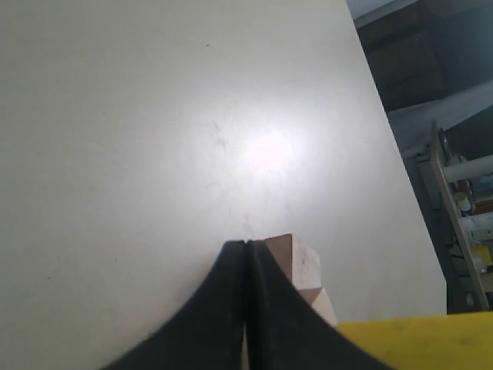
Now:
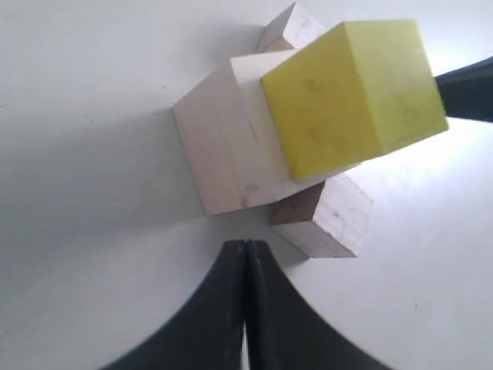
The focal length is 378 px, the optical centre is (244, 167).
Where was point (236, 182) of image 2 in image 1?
out of view
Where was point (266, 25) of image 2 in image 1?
[246, 239]
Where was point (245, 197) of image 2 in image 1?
out of view
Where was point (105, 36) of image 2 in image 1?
out of view
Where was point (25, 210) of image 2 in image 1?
out of view
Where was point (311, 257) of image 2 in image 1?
out of view
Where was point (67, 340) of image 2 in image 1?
out of view
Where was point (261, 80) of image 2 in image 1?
out of view
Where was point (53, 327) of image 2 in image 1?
out of view
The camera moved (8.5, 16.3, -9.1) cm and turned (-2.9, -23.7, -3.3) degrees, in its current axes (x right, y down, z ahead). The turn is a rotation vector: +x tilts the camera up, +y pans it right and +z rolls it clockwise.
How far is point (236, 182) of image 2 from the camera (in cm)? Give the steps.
Same point in image 1: out of view, so can't triangulate
Depth by eye ~ 21.9 cm
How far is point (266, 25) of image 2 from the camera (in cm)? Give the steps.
Same point in image 1: (246, 239)
Lens distortion: small
Without the rotation = (246, 239) rotated by (2.9, 23.7, 3.3) degrees = (407, 230)
Parallax in y = 230 - 25 = 205 px
Pixels from centre = 230 - 167 = 63 px
Depth = (focal length * move down - pixels from centre * move ahead) / parallax = (378 * 16.3 - 63 * (-9.1)) / 205 = (6161.4 - (-573.3)) / 205 = 6734.7 / 205 = 32.9 cm
